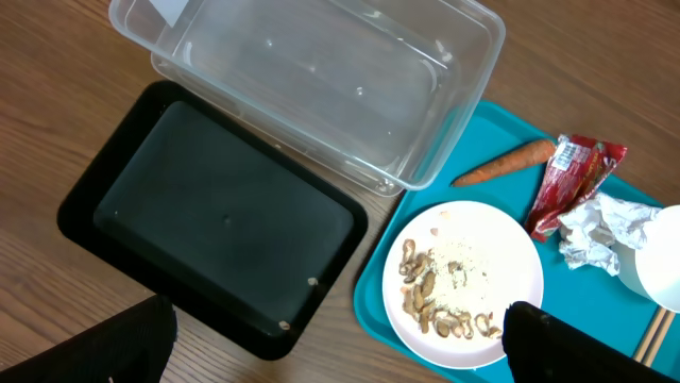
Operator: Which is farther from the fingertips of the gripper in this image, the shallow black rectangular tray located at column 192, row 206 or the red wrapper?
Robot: The red wrapper.
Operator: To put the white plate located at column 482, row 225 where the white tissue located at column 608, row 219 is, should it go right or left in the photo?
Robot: Right.
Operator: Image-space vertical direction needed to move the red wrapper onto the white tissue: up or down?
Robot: Down.
